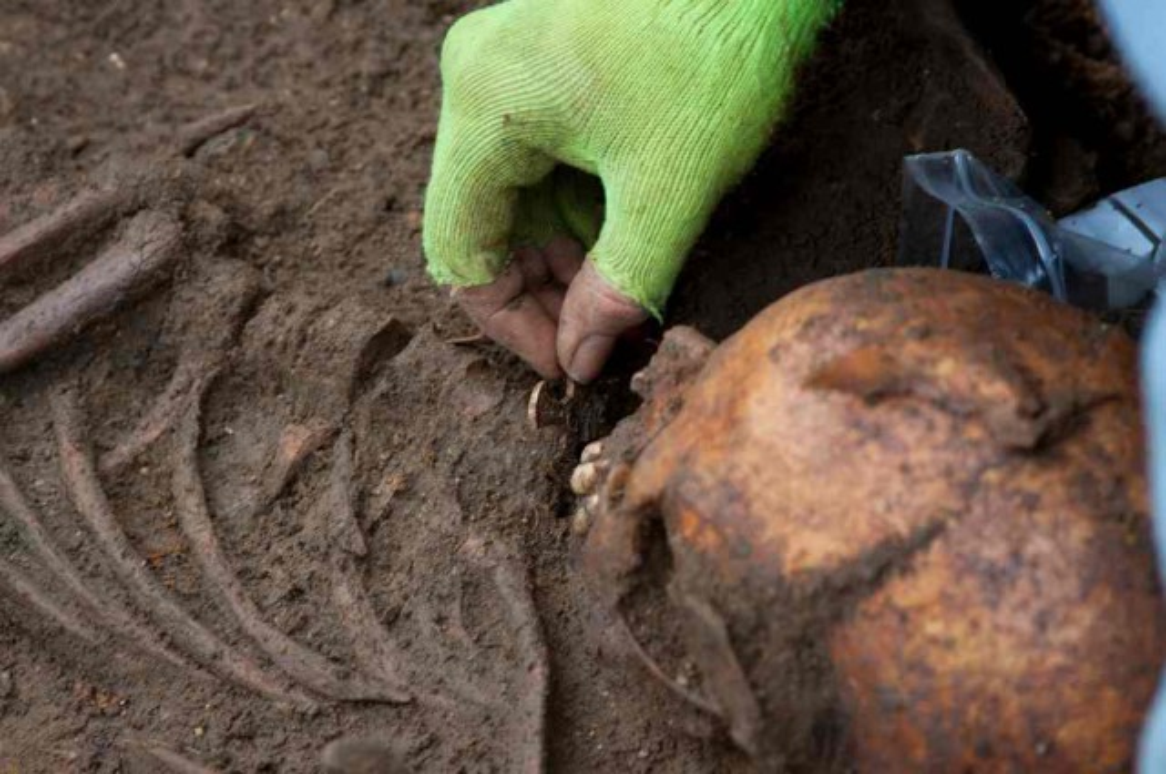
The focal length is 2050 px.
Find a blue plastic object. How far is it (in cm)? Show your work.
Pixel: (1032, 234)
Edges: (904, 203), (1165, 263)
Apparent size = √((1165 − 904)² + (263 − 203)²) = 268 px
True size ≈ 10.4 cm
Depth = focal length × true size / apparent size = 2050 × 10.4 / 268 = 79.6 cm
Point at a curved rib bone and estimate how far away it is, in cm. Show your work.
Pixel: (139, 574)
Edges: (51, 399), (296, 705)
Apparent size = √((296 − 51)² + (705 − 399)²) = 392 px
True size ≈ 14.4 cm
Depth = focal length × true size / apparent size = 2050 × 14.4 / 392 = 75.3 cm
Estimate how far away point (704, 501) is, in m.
0.62
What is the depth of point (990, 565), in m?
0.59
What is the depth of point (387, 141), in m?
0.93
